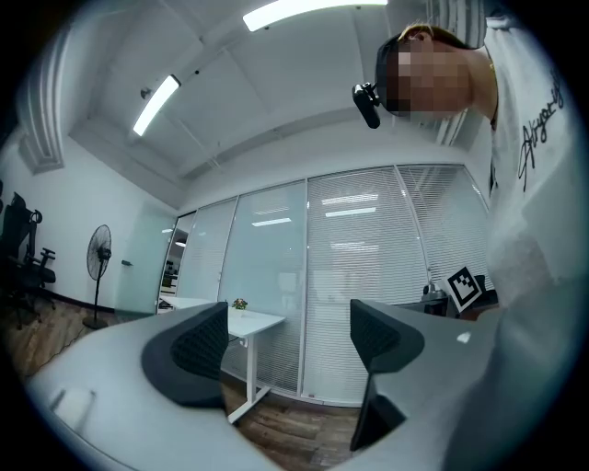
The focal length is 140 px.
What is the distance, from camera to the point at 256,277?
56.56 inches

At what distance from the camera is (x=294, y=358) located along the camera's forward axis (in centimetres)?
99.9

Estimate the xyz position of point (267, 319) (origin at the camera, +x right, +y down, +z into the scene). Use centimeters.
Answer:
(-22.8, 70.4, 103.0)

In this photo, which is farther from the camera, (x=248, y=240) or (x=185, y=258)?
(x=185, y=258)

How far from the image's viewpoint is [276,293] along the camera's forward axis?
4.244ft

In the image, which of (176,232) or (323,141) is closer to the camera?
(323,141)

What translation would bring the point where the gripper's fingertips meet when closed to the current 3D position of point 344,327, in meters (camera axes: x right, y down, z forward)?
(0.400, 0.709, 0.874)

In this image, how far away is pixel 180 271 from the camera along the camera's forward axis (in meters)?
1.948

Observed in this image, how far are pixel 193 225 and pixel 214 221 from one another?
0.641 metres

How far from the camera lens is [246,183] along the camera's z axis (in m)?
2.089

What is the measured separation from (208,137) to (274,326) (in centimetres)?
317.2

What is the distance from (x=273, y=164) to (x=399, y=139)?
1908 millimetres

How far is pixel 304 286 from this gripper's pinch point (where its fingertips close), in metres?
1.188

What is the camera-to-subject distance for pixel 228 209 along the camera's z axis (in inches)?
80.48

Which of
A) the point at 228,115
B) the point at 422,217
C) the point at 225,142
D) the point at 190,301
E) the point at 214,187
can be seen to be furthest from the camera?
the point at 214,187

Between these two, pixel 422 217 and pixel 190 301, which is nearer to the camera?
pixel 422 217

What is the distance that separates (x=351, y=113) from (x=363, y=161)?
1.116 m

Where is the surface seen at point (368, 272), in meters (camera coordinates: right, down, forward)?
(0.629, 0.328, 1.087)

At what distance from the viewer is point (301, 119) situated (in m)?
1.760

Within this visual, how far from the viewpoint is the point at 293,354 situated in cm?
101.7

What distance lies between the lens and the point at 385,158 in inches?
55.68

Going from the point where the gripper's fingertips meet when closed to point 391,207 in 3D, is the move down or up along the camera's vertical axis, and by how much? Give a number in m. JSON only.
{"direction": "up", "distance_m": 0.325}

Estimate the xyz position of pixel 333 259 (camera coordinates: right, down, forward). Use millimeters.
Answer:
(353, 232, 1234)

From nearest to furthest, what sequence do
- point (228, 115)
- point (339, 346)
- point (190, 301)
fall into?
point (339, 346) → point (190, 301) → point (228, 115)

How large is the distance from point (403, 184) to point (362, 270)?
1054mm

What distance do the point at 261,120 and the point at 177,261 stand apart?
3381 mm

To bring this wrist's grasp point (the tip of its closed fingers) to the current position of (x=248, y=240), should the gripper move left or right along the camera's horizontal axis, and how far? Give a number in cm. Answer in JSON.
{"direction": "left", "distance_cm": 57.3}
